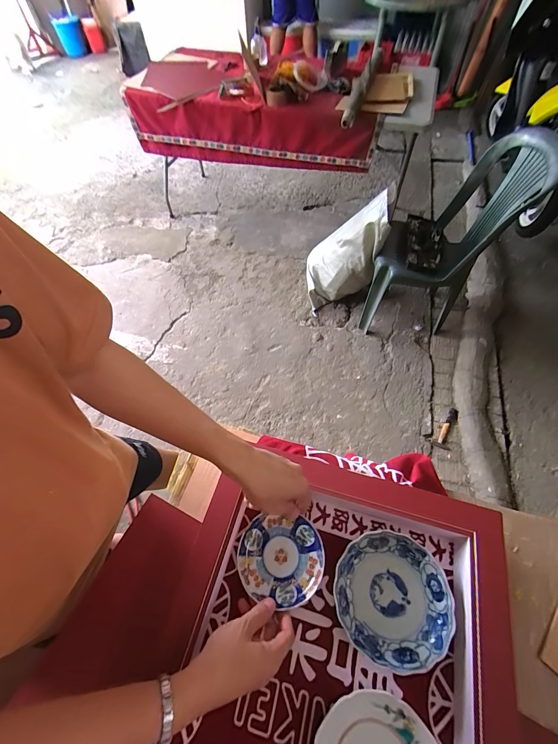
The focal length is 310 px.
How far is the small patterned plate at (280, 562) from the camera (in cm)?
44.9
